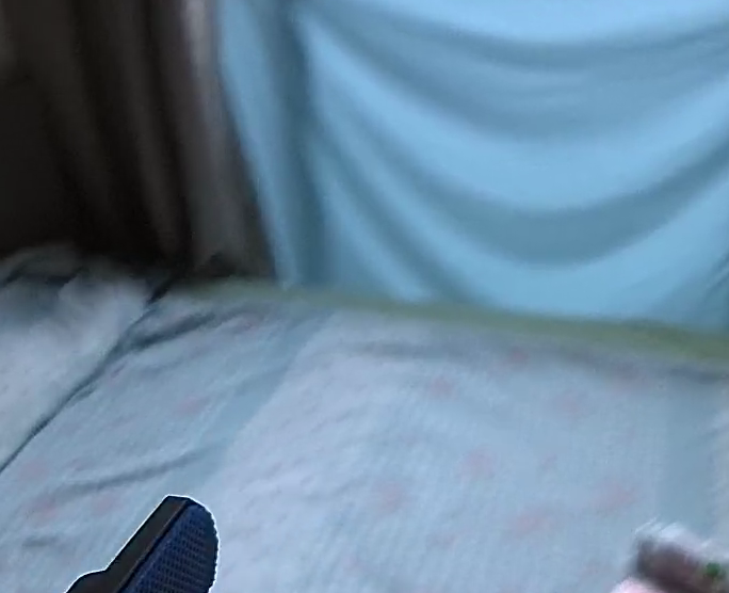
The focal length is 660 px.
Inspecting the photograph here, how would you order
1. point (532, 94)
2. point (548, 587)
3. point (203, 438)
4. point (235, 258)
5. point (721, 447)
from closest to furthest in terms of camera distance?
point (548, 587)
point (721, 447)
point (203, 438)
point (532, 94)
point (235, 258)

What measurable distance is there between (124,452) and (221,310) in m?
0.418

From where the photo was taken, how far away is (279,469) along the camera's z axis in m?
0.835

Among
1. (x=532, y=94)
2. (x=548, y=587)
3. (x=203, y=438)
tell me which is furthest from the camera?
(x=532, y=94)

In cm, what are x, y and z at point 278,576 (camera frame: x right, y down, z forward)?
(-10.5, 30.4, 67.4)

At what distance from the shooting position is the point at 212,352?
1119mm

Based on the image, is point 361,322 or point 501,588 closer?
point 501,588

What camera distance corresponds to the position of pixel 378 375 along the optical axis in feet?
3.293

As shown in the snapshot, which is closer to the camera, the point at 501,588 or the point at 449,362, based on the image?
the point at 501,588

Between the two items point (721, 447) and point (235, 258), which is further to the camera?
point (235, 258)

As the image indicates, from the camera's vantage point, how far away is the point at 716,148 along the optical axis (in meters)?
0.973

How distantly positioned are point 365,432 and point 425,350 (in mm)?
216

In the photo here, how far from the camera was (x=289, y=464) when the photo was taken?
33.14 inches

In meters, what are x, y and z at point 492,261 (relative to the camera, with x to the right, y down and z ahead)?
(0.245, -0.068, 1.236)

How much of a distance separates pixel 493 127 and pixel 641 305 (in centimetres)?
42.9

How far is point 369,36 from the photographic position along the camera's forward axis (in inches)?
46.26

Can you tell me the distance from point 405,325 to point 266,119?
543mm

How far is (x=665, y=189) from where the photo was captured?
1.042 m

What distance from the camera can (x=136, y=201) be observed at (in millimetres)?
1379

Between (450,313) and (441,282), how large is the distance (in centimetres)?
16.6

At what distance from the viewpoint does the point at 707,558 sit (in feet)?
1.812

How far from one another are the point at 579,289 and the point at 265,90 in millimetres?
749

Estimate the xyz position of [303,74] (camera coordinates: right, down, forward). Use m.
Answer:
(-0.135, -0.443, 1.263)
